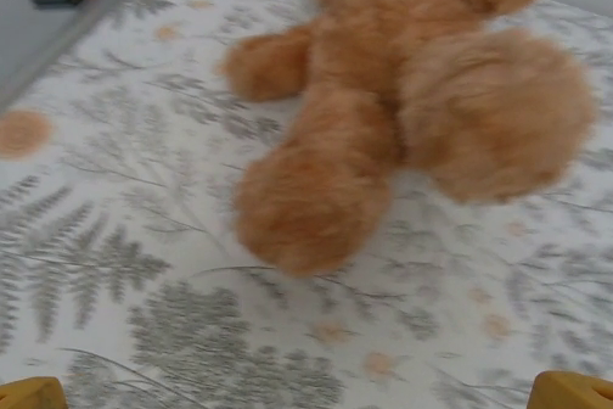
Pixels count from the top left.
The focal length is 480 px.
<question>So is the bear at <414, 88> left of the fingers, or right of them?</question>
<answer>right</answer>
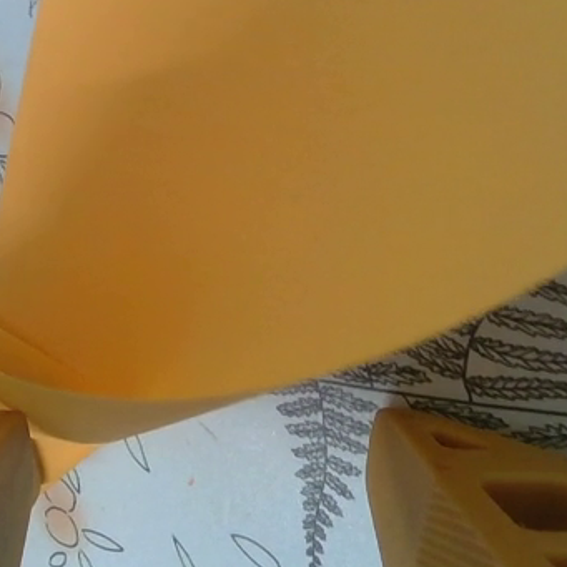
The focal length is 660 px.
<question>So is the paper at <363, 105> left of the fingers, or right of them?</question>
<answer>right</answer>
